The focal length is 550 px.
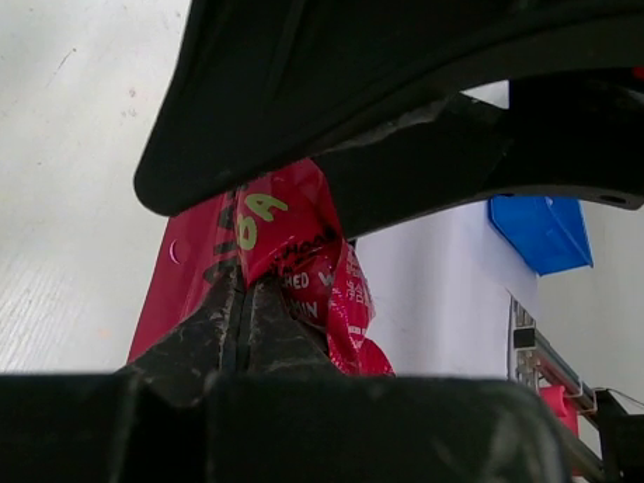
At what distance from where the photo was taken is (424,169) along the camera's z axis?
182mm

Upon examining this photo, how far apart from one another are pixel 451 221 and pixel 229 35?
0.687 metres

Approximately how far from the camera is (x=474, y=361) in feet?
2.381

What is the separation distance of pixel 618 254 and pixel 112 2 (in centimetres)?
190.3

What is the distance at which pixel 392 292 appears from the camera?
0.605m

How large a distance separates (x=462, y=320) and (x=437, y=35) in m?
0.662

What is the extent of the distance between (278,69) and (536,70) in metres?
0.047

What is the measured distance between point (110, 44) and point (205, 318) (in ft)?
1.112

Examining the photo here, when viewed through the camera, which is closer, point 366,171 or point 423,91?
point 423,91

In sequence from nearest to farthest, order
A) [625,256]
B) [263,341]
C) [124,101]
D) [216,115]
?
[263,341] < [216,115] < [124,101] < [625,256]

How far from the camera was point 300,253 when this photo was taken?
0.135m

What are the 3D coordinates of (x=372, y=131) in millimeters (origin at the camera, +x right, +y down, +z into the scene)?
(10, -22, 108)

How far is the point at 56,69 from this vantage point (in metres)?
0.337

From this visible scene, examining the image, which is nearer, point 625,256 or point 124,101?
point 124,101

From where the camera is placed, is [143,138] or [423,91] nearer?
[423,91]

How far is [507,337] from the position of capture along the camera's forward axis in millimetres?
826

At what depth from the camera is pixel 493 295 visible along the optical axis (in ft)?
2.699

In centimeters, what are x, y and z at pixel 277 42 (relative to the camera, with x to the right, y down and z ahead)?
(-0.9, -4.0, 10.9)

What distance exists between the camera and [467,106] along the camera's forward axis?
0.182 metres

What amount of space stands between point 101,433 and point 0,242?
0.293 m

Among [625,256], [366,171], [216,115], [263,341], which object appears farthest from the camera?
[625,256]

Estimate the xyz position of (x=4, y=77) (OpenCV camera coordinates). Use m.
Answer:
(-0.189, -0.098, 0.308)

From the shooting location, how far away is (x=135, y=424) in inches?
1.66
